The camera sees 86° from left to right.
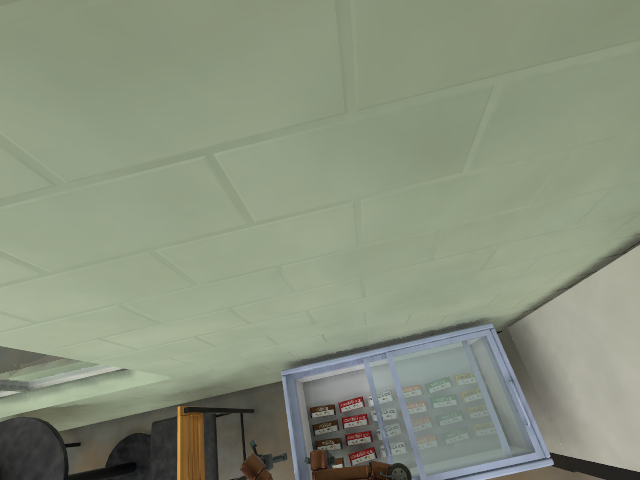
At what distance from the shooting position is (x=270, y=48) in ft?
1.169

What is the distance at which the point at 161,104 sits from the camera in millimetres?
388

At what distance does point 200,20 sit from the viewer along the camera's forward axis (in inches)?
12.61

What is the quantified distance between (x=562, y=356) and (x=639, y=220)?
3.199 ft

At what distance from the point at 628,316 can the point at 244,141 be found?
1528 millimetres

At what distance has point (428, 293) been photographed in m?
1.285

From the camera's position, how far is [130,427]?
103.45 inches

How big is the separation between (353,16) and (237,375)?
6.737 ft

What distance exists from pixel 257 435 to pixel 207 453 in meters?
0.686

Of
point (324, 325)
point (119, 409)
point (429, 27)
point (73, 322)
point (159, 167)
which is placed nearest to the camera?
point (429, 27)

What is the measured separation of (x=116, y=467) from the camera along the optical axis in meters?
2.295

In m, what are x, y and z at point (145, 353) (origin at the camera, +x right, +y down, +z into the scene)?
(-0.642, 0.417, 1.251)

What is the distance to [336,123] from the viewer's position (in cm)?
46.5

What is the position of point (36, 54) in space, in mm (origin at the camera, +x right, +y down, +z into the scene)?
(-265, -174, 319)

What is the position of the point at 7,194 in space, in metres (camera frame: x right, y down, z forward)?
(-0.423, -0.062, 0.460)

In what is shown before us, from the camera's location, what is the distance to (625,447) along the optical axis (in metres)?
1.429

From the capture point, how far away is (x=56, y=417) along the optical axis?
2.090 meters

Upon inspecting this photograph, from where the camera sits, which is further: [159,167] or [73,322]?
[73,322]

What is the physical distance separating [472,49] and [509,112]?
15.3 centimetres

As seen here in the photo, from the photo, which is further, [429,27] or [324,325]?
[324,325]

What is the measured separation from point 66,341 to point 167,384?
100.6 centimetres

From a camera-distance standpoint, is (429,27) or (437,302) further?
(437,302)

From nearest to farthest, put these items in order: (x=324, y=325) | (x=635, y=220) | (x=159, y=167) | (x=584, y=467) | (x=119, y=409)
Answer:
1. (x=159, y=167)
2. (x=635, y=220)
3. (x=324, y=325)
4. (x=584, y=467)
5. (x=119, y=409)
